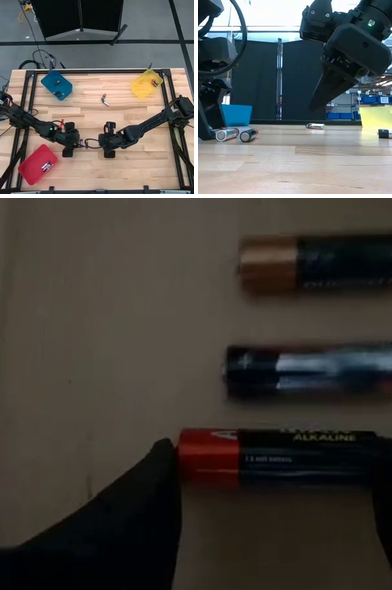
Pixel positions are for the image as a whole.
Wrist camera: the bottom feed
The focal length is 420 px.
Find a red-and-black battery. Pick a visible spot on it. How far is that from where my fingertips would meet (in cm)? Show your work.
Where the fingertips would meet: pixel (279, 461), depth ≈ 11.0 cm
Red-and-black battery: pixel (276, 456), depth ≈ 10.0 cm
Ahead = object depth - fingertip depth = 10.0 - 11.0 = -1.0 cm
Right of the fingertips ≈ -0.2 cm
Down from the fingertips ≈ -0.3 cm
Straight-line distance = √(ahead² + right² + down²) = √((-1.0)² + (-0.2)² + (-0.3)²) = 1.1 cm
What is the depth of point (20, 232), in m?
0.12
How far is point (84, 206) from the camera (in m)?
0.12
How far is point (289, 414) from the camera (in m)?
0.11
